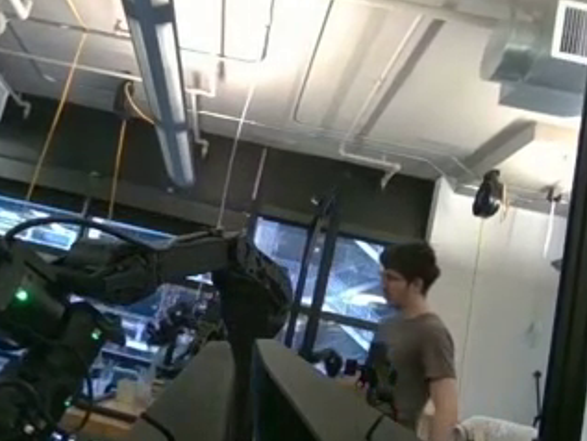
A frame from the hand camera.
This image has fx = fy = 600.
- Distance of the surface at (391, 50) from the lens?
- 336.5 centimetres.
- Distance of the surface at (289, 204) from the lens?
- 473.4 centimetres.
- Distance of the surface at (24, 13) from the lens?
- 336.8 centimetres.
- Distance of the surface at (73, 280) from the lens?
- 47.9 centimetres.
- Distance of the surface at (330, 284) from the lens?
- 463.7 centimetres.
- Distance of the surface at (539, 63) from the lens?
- 273.8 centimetres.
